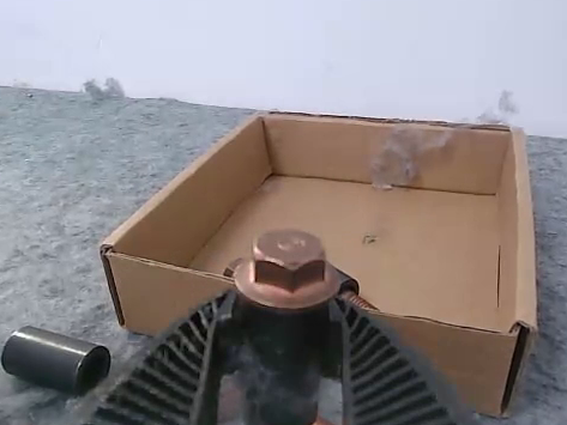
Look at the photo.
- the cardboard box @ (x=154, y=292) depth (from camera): 21.0 centimetres
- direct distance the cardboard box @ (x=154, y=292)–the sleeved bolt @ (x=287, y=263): 11.8 centimetres
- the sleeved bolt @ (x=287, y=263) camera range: 10.5 centimetres
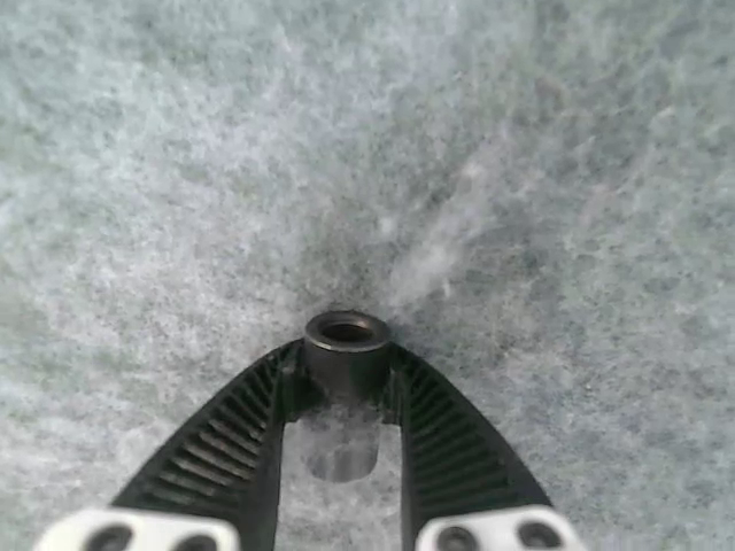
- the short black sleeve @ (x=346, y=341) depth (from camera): 11.3 centimetres
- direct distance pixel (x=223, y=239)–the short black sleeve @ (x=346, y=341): 3.5 centimetres
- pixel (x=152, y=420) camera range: 12.8 centimetres
